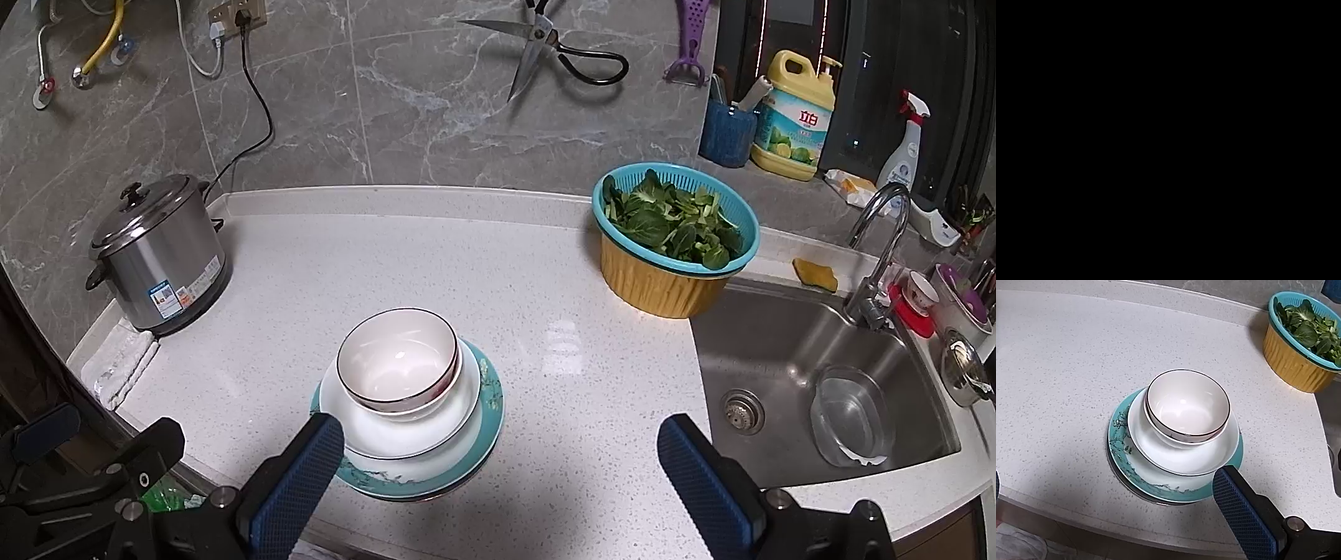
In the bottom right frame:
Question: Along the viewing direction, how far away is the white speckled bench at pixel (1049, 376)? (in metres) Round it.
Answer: 0.46

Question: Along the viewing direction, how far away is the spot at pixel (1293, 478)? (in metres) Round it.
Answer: 0.43

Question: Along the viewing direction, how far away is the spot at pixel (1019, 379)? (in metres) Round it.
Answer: 0.44

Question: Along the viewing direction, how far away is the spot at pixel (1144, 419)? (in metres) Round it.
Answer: 0.35

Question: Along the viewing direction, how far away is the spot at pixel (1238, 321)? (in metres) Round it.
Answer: 0.68

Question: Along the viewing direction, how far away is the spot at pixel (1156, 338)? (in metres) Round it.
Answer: 0.58

